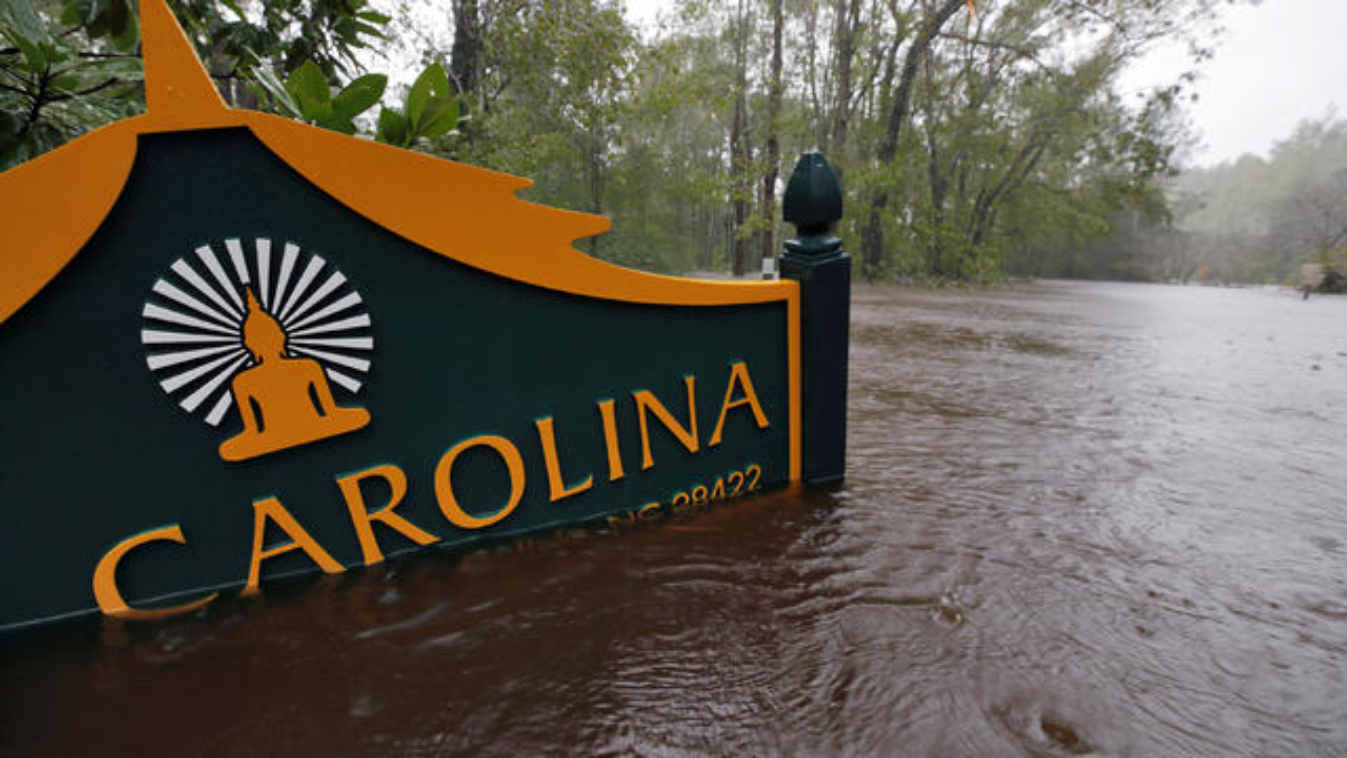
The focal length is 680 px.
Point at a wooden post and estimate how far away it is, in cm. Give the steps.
Location: (819, 312)
Edges: (815, 152), (828, 481)
Size in the image = √((828 − 815)² + (481 − 152)²) = 329 px
Real size ≈ 70.0 cm
Depth = focal length × real size ÷ size in the image = 680 × 70.0 ÷ 329 = 144.7 cm
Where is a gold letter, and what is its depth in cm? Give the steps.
Location: (110, 577)
Edges: (93, 594), (186, 542)
Size in the image = √((186 − 93)² + (594 − 542)²) = 107 px
Real size ≈ 14.8 cm
Depth = focal length × real size ÷ size in the image = 680 × 14.8 ÷ 107 = 94.1 cm
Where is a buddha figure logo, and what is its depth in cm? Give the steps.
Location: (259, 344)
Edges: (152, 291), (369, 415)
Size in the image = √((369 − 152)² + (415 − 291)²) = 250 px
Real size ≈ 35.9 cm
Depth = focal length × real size ÷ size in the image = 680 × 35.9 ÷ 250 = 97.6 cm
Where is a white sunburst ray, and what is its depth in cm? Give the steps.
Location: (184, 318)
Edges: (142, 310), (236, 331)
Size in the image = √((236 − 142)² + (331 − 310)²) = 96 px
Real size ≈ 13.3 cm
Depth = focal length × real size ÷ size in the image = 680 × 13.3 ÷ 96 = 94.2 cm
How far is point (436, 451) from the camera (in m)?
1.113
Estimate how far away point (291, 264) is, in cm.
98.1
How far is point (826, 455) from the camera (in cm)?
151.8
